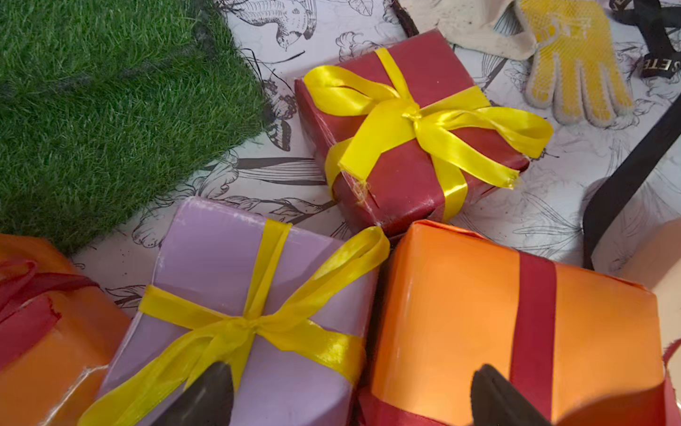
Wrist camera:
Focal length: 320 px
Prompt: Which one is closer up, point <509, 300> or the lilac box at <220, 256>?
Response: Point <509, 300>.

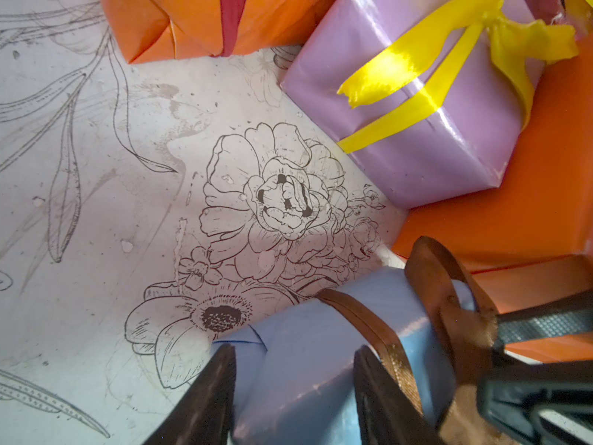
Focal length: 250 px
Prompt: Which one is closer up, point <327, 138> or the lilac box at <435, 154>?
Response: The lilac box at <435, 154>.

